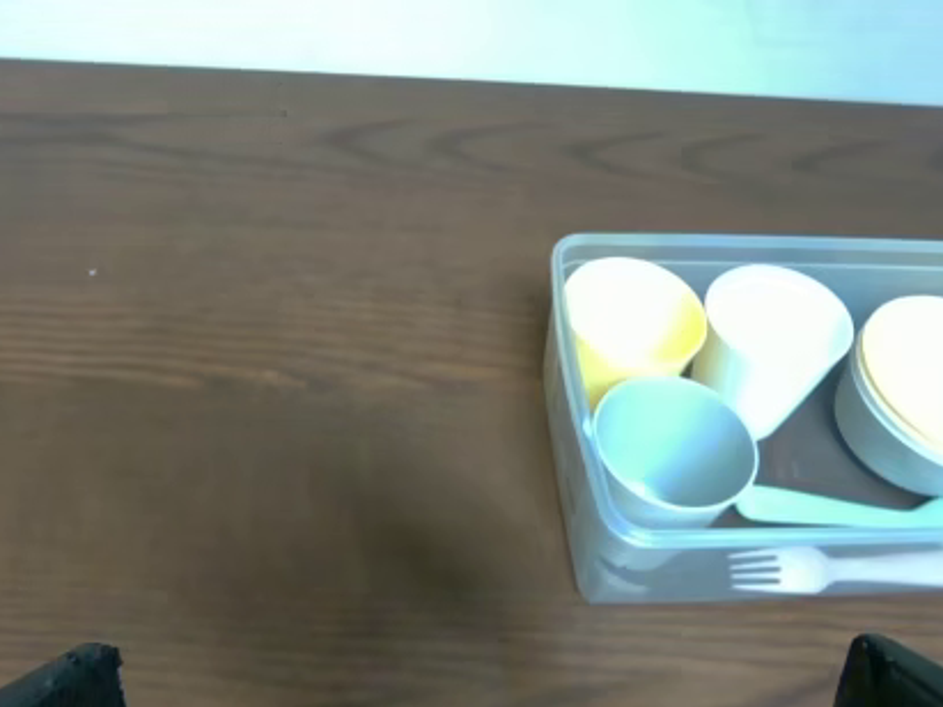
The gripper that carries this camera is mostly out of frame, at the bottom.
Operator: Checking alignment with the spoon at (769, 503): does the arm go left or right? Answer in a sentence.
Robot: To grasp the spoon at (769, 503), the jaws have to slide right.
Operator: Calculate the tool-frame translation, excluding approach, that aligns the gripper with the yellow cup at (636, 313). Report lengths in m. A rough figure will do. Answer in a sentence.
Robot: The alignment correction needed for the yellow cup at (636, 313) in the gripper's own frame is 0.09 m right and 0.06 m down.
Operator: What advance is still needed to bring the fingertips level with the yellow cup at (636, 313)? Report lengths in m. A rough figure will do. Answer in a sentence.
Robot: The forward offset of the yellow cup at (636, 313) from the gripper's fingertips along the tool axis is 0.33 m.
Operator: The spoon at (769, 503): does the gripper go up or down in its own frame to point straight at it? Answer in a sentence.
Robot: In the gripper's frame, the vertical direction toward the spoon at (769, 503) is down.
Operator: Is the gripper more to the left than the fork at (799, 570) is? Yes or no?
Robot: Yes
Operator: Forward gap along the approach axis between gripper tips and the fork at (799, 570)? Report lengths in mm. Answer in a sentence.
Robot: The fingertips would come level with the fork at (799, 570) after a forward move of 219 mm.
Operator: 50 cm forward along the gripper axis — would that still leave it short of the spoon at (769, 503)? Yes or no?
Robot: No
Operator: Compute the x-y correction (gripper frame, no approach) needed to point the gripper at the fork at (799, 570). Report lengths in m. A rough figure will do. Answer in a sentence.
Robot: In the gripper's frame, pointing the fingers straight at the fork at (799, 570) calls for a shift of 0.16 m right and 0.15 m down.
